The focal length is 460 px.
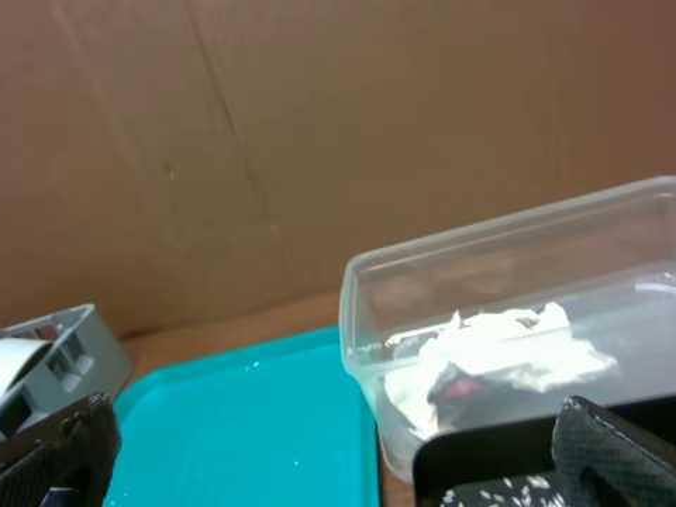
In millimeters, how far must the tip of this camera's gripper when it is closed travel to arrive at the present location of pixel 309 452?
320

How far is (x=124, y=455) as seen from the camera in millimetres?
456

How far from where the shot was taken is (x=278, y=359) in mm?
528

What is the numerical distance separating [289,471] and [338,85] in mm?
415

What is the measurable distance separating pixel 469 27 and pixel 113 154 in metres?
0.463

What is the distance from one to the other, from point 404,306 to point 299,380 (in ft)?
0.444

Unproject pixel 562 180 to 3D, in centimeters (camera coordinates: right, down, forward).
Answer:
(28.4, -9.2, 57.7)

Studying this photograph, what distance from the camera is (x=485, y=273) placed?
0.467 metres

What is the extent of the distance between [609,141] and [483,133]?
0.502 ft

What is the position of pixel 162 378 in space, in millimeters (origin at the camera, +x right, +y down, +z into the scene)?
(-213, 152, 553)

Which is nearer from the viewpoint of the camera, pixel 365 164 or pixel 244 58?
pixel 244 58

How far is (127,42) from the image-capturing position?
0.530m

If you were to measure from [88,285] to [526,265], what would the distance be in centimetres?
60.4

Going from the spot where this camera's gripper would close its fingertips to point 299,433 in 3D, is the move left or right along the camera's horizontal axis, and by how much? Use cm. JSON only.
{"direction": "left", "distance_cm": 3.4}

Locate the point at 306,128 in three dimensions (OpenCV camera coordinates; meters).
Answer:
(-0.039, -0.154, 0.563)

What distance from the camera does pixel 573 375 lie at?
0.340 metres

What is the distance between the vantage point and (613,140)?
55.4 centimetres

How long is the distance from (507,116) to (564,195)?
13.0 centimetres

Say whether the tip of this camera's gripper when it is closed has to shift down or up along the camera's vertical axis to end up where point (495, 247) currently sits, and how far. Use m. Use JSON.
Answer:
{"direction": "up", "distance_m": 0.041}

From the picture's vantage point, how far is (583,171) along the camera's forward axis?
1.874ft

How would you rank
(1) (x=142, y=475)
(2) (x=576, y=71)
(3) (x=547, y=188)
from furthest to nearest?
(3) (x=547, y=188)
(2) (x=576, y=71)
(1) (x=142, y=475)

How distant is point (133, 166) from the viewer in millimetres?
594

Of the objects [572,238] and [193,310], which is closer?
[572,238]

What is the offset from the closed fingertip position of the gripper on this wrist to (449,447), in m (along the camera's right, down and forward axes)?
(0.076, 0.095, 0.211)

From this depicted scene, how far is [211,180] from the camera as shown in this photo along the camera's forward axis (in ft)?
1.959

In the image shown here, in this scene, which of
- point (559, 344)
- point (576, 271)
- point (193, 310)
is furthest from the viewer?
point (193, 310)

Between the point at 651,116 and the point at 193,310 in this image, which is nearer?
the point at 651,116
